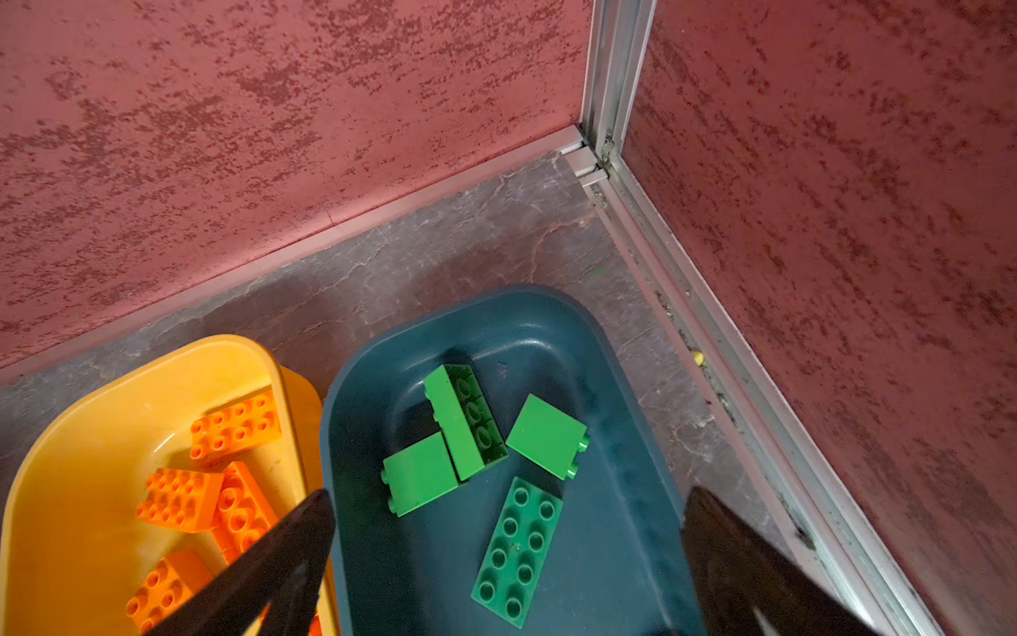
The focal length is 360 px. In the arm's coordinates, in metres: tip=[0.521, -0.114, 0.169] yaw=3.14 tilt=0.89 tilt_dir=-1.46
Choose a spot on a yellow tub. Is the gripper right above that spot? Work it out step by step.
Yellow tub: at (79, 553)
Going straight down, the gripper lands at: (529, 494)
Gap right in the image ≈ -0.268 m
Gap up in the image ≈ -0.027 m
Image right, in the arm's axes = (cos(yaw), sin(yaw)) = (cos(3.14), sin(3.14)) = (-1.000, 0.002)
Image up, in the arm's axes = (-sin(yaw), cos(yaw)) = (-0.002, -1.000)
Move = gap right × image right + gap up × image up = -0.268 × (-1.000, 0.002) + (-0.027) × (-0.002, -1.000) = (0.268, 0.026) m
New position = tip + move = (0.521, -0.114) + (0.268, 0.026) = (0.789, -0.088) m
Length of the move = √(0.268² + 0.026²) = 0.269 m
Lined up (within 0.02 m)? 0.269 ≥ 0.02, so no
